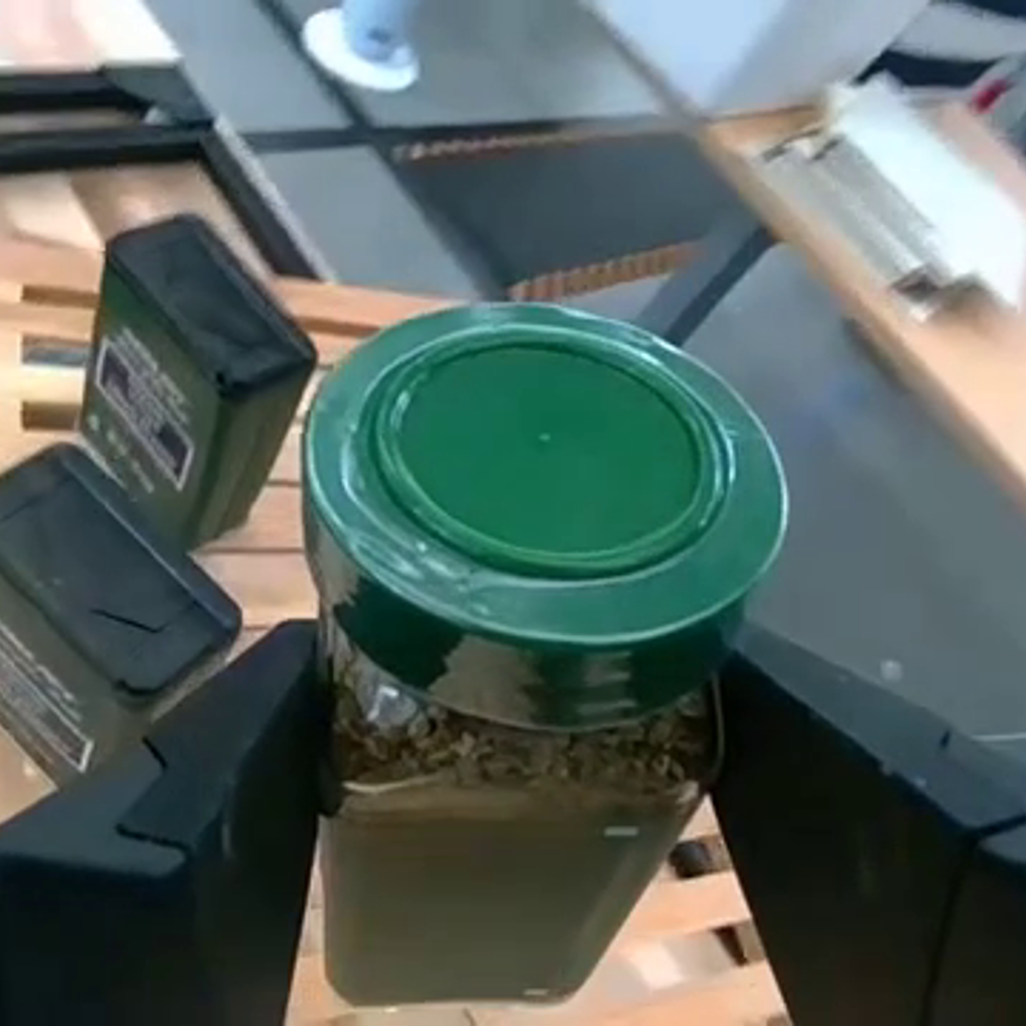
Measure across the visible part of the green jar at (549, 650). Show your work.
Real size ≈ 3.8 cm
Edges: (327, 658), (728, 645)
Size in the image = √((728 − 327)² + (658 − 645)²) = 401 px
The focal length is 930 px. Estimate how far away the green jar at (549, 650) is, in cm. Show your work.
Distance from the camera = focal length × real size / size in the image = 930 × 3.8 / 401 = 8.8 cm
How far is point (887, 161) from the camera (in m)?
1.04
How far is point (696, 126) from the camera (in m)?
1.06
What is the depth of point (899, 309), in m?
1.00
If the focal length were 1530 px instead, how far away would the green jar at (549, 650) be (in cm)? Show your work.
Distance from the camera = focal length × real size / size in the image = 1530 × 3.8 / 401 = 14.5 cm
